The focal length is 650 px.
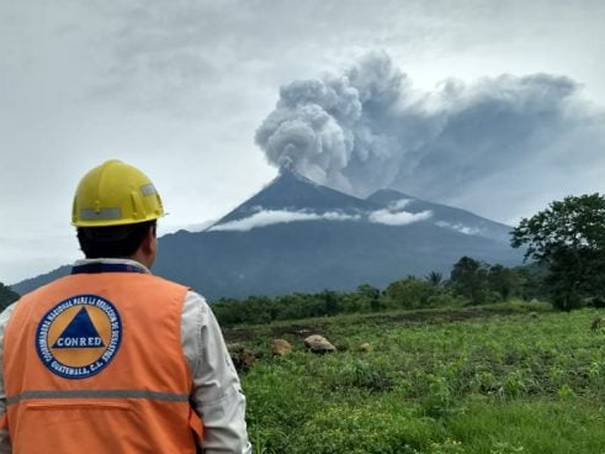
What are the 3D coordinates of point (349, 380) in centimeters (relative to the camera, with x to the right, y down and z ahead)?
(72, 236, 997)

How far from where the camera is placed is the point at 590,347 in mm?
12671

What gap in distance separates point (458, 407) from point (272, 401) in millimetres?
2188

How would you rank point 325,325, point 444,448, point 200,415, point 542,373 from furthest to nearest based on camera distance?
point 325,325 → point 542,373 → point 444,448 → point 200,415

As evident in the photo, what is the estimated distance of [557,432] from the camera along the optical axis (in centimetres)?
577

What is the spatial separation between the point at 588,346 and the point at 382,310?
748 inches

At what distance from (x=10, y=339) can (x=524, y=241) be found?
37688 millimetres

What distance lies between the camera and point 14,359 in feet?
6.66

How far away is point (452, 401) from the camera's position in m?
7.20

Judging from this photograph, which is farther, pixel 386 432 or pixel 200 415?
pixel 386 432

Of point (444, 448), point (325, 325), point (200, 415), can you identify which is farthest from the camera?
point (325, 325)

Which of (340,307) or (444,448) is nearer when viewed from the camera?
(444,448)

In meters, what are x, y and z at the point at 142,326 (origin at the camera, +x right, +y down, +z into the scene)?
(-0.49, 0.30, 1.94)

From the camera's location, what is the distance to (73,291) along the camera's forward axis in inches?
80.5

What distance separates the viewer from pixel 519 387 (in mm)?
8563

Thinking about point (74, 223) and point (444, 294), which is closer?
point (74, 223)

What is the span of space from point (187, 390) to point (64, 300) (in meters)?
0.50

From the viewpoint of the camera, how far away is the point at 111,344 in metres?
1.93

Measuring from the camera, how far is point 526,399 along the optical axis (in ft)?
26.0

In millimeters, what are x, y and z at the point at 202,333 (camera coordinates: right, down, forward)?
(-308, 329, 1980)

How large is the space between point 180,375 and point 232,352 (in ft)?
34.1

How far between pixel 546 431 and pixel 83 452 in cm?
499

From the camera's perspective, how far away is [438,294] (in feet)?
119
